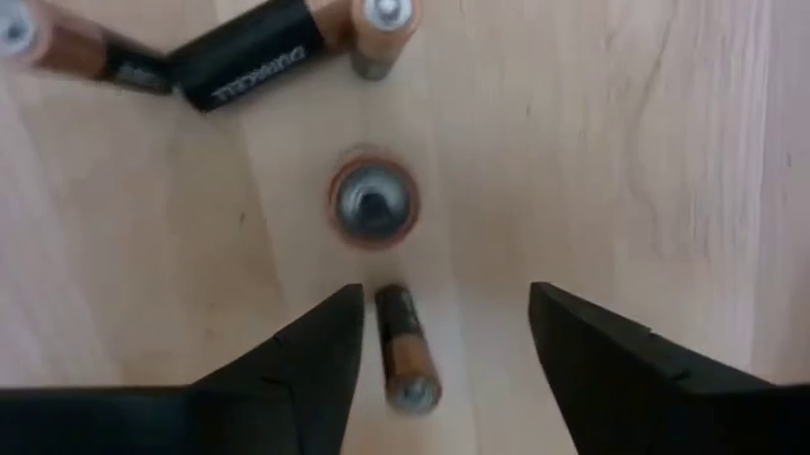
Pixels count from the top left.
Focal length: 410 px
Operator: how far left right up down to get on the copper-topped battery at pixel x=55, y=42
In centimeters, please.
Robot: 5.6 cm to the left, then 6.0 cm up.
